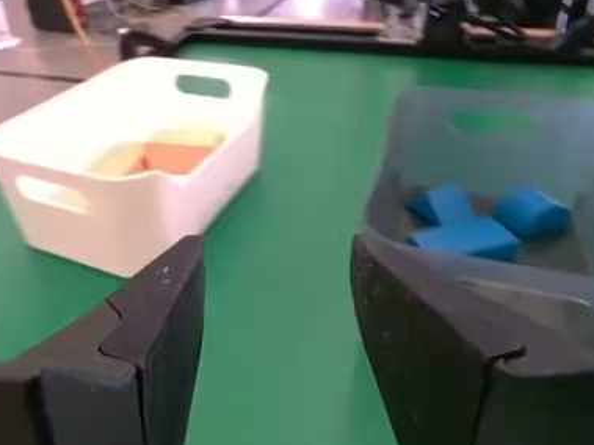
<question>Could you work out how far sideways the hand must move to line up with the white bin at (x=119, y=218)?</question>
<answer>0.078m left</answer>
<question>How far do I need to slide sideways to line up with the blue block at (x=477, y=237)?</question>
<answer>0.141m right</answer>
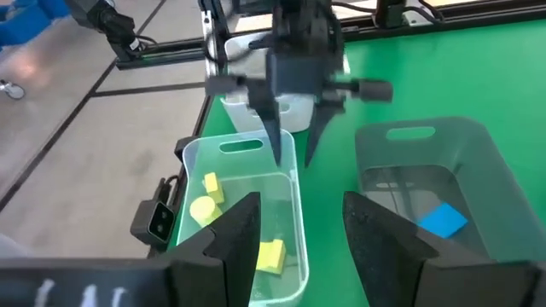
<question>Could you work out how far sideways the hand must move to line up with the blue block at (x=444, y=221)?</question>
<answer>0.172m right</answer>
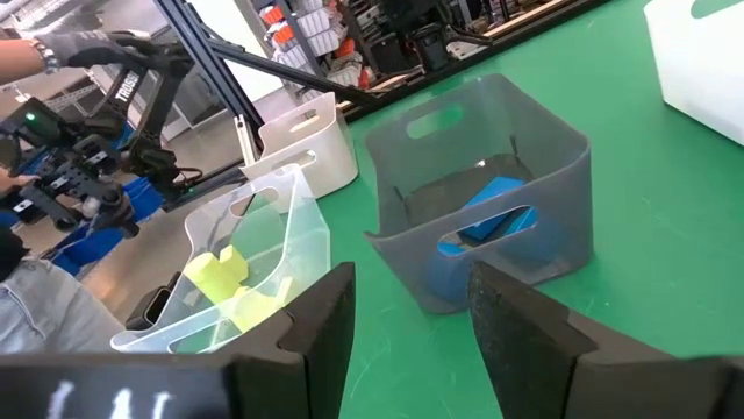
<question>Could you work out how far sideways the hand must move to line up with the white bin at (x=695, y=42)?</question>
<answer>0.214m right</answer>
